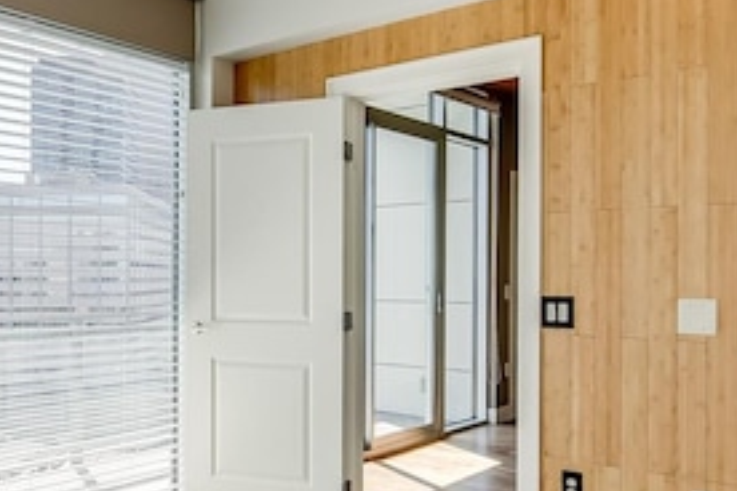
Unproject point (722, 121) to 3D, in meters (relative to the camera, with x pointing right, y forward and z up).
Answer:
(1.16, 2.84, 0.39)

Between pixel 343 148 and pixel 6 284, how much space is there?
5.24ft

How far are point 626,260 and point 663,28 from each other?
31.7 inches

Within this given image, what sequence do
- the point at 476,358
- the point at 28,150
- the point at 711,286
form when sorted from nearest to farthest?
the point at 711,286
the point at 28,150
the point at 476,358

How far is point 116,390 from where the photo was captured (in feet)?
12.3

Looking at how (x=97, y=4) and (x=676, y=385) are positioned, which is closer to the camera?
(x=676, y=385)

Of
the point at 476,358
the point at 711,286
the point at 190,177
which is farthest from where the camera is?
the point at 476,358

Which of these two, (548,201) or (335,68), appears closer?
(548,201)

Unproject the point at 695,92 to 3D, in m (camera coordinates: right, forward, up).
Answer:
(1.09, 2.91, 0.50)

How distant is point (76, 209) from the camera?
3.59 m

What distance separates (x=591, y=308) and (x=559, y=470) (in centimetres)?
64

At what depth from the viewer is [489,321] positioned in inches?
277

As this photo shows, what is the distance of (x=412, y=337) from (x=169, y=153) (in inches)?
118

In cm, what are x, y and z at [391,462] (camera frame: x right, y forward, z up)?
(15, 555, -153)

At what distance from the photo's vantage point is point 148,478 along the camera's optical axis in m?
3.87

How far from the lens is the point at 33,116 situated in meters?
3.45

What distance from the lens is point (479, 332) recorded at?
695 centimetres

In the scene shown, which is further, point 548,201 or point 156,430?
point 156,430

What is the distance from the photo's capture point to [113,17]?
379 cm

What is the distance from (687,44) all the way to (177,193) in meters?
2.41

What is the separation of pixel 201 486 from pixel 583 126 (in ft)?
8.03

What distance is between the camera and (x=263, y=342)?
3.87 metres

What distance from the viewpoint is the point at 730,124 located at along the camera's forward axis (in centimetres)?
283
